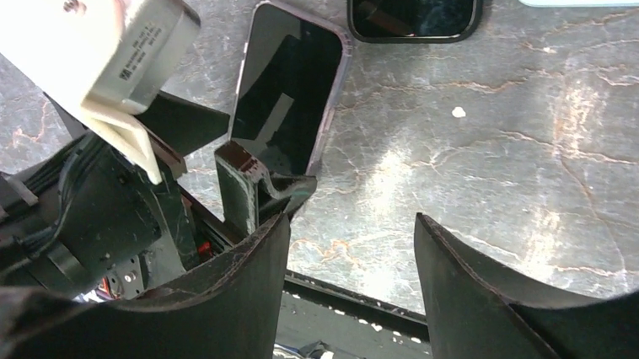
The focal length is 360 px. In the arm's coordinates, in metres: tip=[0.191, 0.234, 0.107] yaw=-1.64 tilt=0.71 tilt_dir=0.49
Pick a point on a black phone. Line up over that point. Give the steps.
Black phone: at (405, 10)
Going straight down, the gripper lands at: (415, 165)
Offset right in the image: about -0.005 m
Offset up in the image: about 0.091 m
Image right, in the arm's axes = (cos(yaw), sin(yaw)) = (cos(-1.64), sin(-1.64)) = (-0.069, -0.998)
Image up, in the arm's axes = (-sin(yaw), cos(yaw)) = (0.998, -0.069)
Move = offset right * image right + offset up * image up = -0.005 * (-0.069, -0.998) + 0.091 * (0.998, -0.069) = (0.091, -0.001) m
Target = tip + move = (0.191, 0.234) + (0.091, -0.001) = (0.282, 0.233) m
Distance to move = sqrt(0.091^2 + (-0.001)^2) = 0.091 m
Lined up before the move (within 0.02 m)? 0.091 >= 0.02, so no
